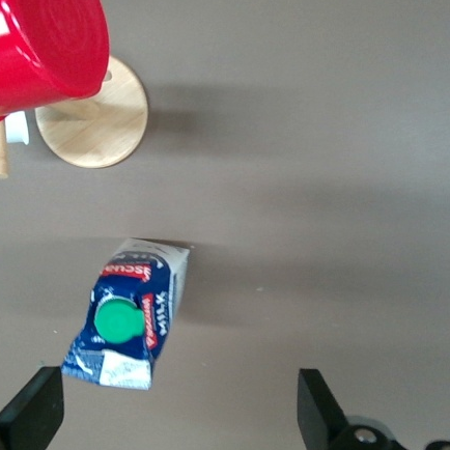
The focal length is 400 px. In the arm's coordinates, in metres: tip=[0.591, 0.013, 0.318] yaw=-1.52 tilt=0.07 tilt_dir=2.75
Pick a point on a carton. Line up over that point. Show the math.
Carton: pixel (128, 317)
Going straight down, the gripper lands at: (205, 251)
Offset right in the picture: about -0.051 m
Offset up in the picture: about -0.012 m
Picture right, in the arm's axes = (cos(yaw), sin(yaw)) = (cos(-1.52), sin(-1.52)) = (0.051, -0.999)
Picture up, in the arm's axes = (-sin(yaw), cos(yaw)) = (0.999, 0.051)
Move = offset right * picture right + offset up * picture up = -0.051 * (0.051, -0.999) + (-0.012) * (0.999, 0.051) = (-0.015, 0.050) m
Target = tip + move = (0.591, 0.013) + (-0.015, 0.050) = (0.576, 0.063) m
Distance to move = sqrt((-0.015)^2 + 0.050^2) = 0.052 m
Lined up to begin with (within 0.02 m)? 0.052 >= 0.02, so no
